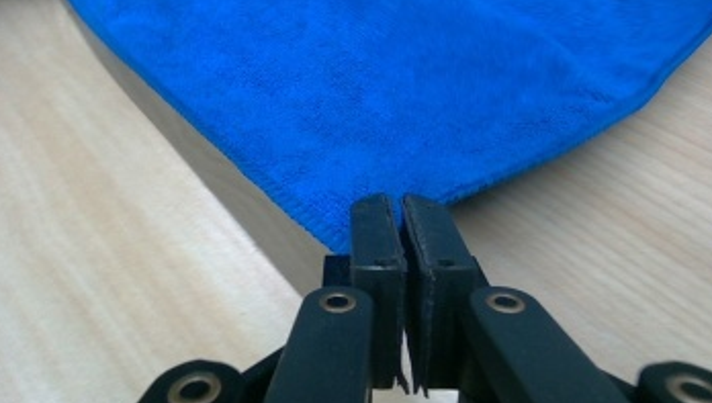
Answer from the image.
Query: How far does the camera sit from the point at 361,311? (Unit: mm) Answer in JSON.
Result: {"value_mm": 68}
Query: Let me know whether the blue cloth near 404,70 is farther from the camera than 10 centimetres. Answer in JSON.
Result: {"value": true}
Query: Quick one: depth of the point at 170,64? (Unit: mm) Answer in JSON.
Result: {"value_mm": 196}
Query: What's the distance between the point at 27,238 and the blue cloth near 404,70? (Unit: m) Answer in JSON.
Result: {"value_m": 0.163}
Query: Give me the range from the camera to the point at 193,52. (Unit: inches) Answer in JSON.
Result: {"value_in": 7.8}
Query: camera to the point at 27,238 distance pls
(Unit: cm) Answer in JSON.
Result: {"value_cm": 16.9}
